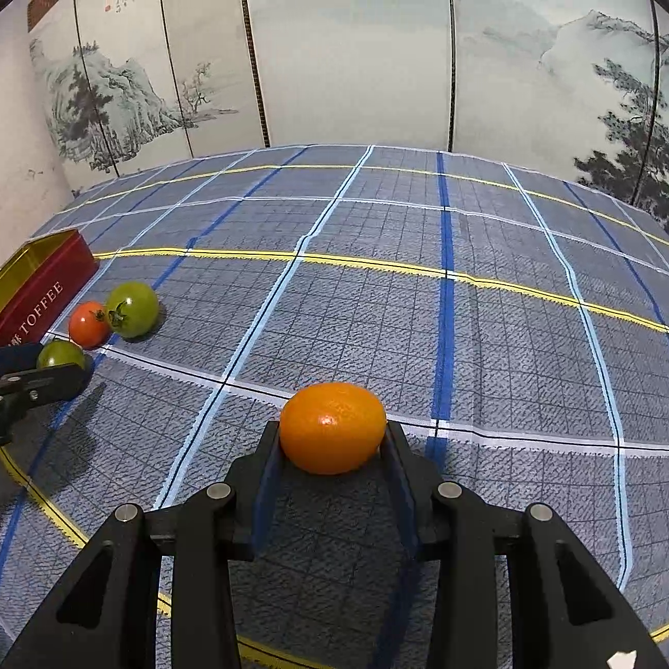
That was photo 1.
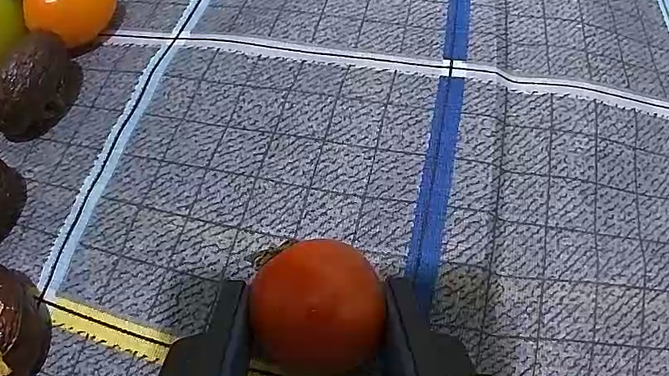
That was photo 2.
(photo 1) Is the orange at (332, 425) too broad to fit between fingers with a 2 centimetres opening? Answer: yep
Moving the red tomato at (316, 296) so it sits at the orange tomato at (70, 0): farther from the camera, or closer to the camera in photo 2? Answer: farther
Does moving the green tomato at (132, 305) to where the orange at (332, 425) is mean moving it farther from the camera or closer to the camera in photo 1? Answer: closer
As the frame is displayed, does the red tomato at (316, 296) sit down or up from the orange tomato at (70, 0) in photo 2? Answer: down
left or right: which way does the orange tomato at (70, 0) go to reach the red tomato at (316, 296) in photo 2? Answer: right
